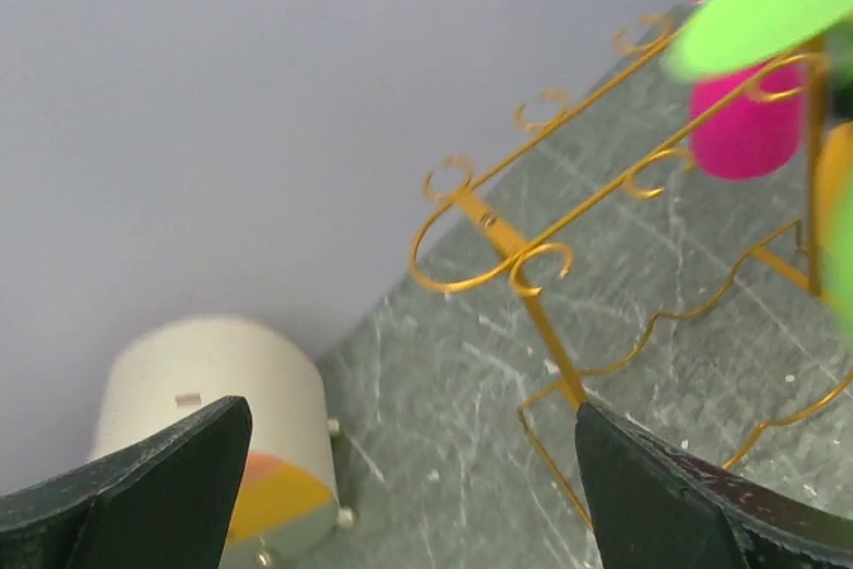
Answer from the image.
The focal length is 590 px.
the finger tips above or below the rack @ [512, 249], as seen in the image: below
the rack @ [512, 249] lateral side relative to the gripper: right
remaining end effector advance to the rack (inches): 6.4
